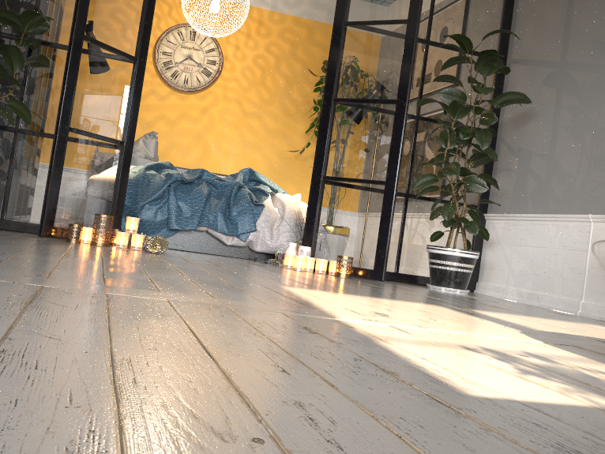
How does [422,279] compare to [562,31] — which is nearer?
[562,31]

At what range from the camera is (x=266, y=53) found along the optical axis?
24.7ft

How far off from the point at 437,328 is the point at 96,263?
1.40 meters

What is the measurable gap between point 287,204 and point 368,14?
153 cm

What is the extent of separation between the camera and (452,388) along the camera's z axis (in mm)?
1160

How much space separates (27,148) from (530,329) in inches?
128

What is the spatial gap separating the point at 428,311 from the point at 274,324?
1.24 m

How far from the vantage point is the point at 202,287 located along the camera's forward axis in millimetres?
2363

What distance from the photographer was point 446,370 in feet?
4.40

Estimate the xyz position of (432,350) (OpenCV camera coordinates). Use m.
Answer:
(0.29, 0.28, 1.60)

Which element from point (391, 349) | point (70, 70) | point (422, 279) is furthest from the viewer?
point (422, 279)

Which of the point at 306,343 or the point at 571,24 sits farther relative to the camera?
the point at 571,24

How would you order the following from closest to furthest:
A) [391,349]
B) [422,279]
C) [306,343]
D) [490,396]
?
1. [490,396]
2. [306,343]
3. [391,349]
4. [422,279]

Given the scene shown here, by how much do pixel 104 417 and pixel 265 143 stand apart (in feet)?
22.7

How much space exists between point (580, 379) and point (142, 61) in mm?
3736

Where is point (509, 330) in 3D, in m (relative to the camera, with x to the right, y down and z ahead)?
(0.71, 0.35, 2.43)

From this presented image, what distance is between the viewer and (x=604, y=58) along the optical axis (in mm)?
4273

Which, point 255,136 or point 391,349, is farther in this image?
point 255,136

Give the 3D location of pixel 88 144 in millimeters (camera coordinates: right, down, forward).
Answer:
(-1305, -507, 4227)

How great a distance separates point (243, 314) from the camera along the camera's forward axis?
1763mm

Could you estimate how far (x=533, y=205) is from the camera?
4768mm

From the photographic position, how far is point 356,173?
15.7 feet

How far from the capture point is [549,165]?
466 cm
